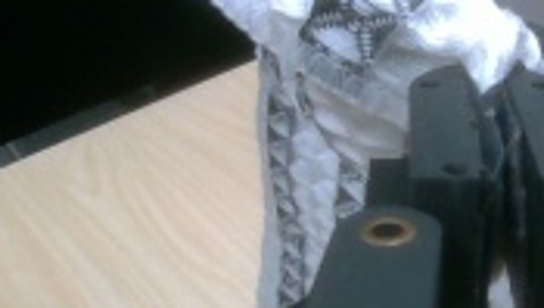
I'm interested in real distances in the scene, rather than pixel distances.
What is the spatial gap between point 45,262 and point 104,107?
3.082 feet

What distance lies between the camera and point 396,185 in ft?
0.278

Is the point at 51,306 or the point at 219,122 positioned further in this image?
the point at 219,122

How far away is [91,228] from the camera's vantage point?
1.730 ft

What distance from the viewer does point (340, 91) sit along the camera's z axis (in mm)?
112

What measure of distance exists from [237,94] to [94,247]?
193 millimetres

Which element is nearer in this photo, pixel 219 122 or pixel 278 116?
pixel 278 116

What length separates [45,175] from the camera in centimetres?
58.0

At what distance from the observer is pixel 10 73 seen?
127.5 cm

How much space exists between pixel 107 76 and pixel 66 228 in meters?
0.891

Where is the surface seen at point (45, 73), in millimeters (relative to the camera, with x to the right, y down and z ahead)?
(-397, -150, 1310)

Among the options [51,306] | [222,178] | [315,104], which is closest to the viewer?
[315,104]

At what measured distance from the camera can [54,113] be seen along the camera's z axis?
4.487 ft

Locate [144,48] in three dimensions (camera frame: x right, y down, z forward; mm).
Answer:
(-244, -211, 1393)

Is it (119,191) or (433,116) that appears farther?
(119,191)

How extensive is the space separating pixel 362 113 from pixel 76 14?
4.092 feet

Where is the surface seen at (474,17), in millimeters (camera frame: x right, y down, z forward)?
(35, -24, 112)

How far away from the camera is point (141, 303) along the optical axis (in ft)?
1.534

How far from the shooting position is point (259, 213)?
516mm

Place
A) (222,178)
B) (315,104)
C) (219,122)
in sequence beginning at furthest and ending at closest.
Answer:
(219,122), (222,178), (315,104)

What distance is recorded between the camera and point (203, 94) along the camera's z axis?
2.112 feet

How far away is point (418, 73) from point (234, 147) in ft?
1.547
